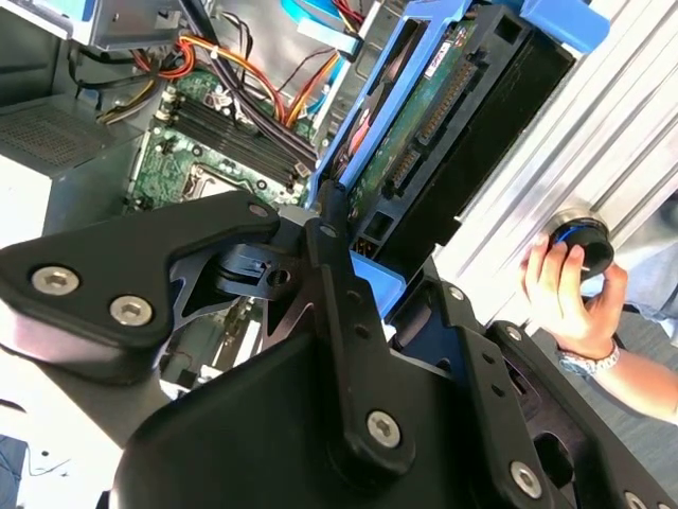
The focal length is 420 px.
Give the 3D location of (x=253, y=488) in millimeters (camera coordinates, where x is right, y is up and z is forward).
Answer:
(-11, -31, 55)

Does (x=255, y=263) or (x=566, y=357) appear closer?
(x=255, y=263)

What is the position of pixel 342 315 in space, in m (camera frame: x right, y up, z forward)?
(0.001, -0.013, 0.085)

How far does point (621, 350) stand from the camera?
1.907 feet

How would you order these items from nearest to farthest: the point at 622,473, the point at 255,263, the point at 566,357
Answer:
the point at 622,473 < the point at 255,263 < the point at 566,357

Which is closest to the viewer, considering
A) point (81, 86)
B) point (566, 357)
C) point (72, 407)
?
point (72, 407)

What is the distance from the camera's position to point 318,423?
68 millimetres

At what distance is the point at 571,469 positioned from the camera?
9.0 centimetres

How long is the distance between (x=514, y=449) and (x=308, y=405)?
1.46 inches

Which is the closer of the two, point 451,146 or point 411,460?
point 411,460

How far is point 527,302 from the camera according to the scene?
1.628ft

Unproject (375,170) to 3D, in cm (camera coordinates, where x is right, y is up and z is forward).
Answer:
(1.2, 2.7, 13.8)

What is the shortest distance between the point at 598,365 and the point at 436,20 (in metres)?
0.52

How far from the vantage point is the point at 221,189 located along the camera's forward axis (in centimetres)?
44.9

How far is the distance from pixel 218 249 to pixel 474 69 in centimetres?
8.0

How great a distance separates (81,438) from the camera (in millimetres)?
62

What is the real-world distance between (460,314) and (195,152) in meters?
0.39

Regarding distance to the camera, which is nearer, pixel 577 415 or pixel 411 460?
pixel 411 460

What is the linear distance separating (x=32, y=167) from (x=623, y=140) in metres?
0.53

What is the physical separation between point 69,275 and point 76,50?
0.44 meters

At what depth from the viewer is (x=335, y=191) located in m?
0.15

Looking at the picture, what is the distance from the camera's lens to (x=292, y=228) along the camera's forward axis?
0.389 feet

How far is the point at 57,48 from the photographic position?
40.1 centimetres
